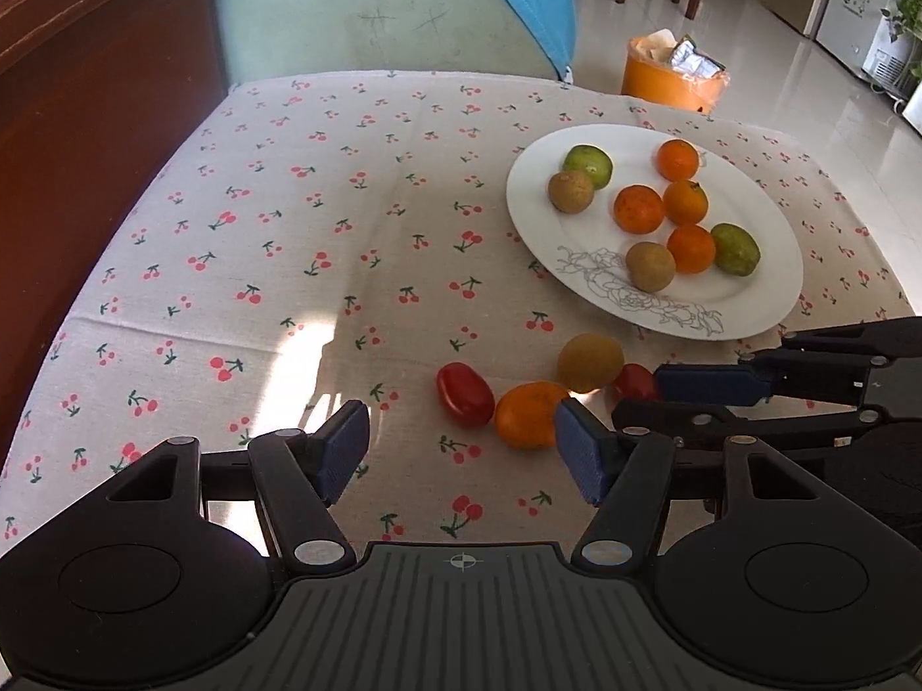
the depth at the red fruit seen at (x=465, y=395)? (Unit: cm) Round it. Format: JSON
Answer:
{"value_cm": 20}
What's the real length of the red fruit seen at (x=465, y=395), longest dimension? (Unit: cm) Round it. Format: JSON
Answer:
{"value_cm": 3}
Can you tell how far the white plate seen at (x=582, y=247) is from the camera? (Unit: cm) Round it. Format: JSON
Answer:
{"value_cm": 28}
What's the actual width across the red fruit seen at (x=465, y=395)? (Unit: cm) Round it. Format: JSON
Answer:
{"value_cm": 2}
